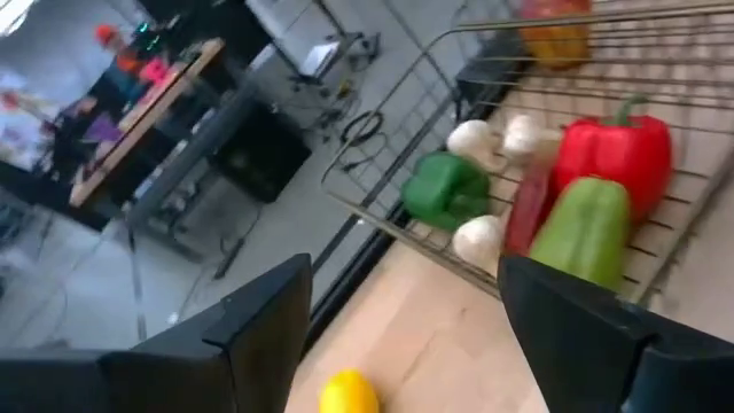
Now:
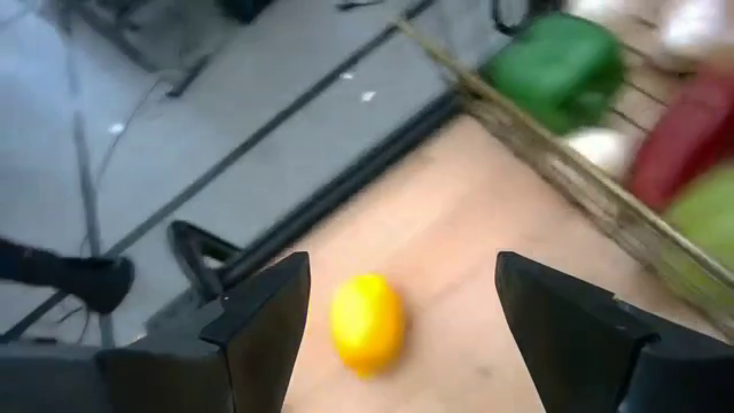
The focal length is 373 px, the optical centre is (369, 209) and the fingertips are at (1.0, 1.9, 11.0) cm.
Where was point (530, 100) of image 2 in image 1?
[426, 211]
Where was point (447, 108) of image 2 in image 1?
[382, 235]
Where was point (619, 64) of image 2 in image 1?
[477, 173]
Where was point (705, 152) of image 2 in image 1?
[544, 209]
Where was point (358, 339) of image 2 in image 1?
out of view
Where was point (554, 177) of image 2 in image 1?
[463, 260]
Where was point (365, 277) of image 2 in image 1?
[342, 372]
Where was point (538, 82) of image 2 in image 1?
[426, 197]
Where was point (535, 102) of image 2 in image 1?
[429, 212]
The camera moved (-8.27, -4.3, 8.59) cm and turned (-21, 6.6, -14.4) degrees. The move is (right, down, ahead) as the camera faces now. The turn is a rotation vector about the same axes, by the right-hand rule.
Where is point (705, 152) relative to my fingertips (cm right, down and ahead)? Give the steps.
Same point in image 1: (544, 209)
Lens distortion: small
Corrected for the turn = (544, 209) rotated by (21, -6.6, 14.4) degrees = (513, 111)
Parallax in x = 513 - 705 = -192 px
Pixels from centre = 513 - 369 = 144 px
Depth = (focal length * move right - pixels from centre * move ahead) / parallax = (373 * (-8.27) - 144 * 8.59) / (-192) = (-3084.71 - 1236.96) / (-192) = -4321.67 / (-192) = 22.5 cm
Right of the camera ≈ 20.6 cm
Down from the camera ≈ -3.5 cm
Offset = (right, down, depth) - fingertips = (20.6, -3.5, 22.5) - (1.0, 1.9, 11.0) = (19.6, -5.4, 11.5) cm
Between the fingers? no
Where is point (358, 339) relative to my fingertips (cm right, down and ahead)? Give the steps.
Same point in image 1: out of view, so can't triangulate
Estimated depth ≈ 23.8 cm
Right of the camera = (x - centre x) * depth / focal length = (358 - 369) * 23.8 / 373 = -0.7 cm
Down from the camera = (y - centre y) * depth / focal length = (339 - 209) * 23.8 / 373 = 8.3 cm
Offset = (right, down, depth) - fingertips = (-0.7, 8.3, 23.8) - (1.0, 1.9, 11.0) = (-1.7, 6.4, 12.8) cm
Between the fingers? no
